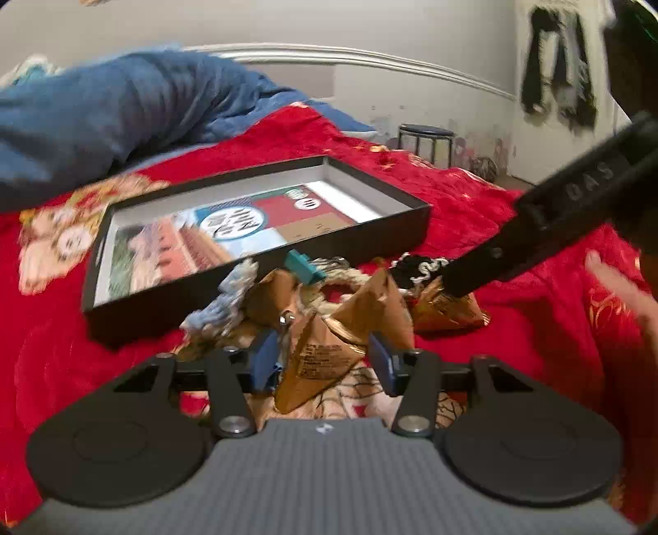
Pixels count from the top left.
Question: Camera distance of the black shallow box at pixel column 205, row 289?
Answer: 20.5 cm

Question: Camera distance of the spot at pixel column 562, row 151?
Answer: 201.8 cm

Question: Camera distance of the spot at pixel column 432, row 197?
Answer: 41.4 cm

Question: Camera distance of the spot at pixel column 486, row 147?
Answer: 222.1 cm

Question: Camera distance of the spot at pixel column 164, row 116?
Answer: 62.7 cm

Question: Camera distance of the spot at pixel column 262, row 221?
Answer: 33.6 cm

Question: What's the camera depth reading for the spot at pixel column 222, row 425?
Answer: 6.0 cm

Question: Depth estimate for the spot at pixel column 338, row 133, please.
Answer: 68.6 cm

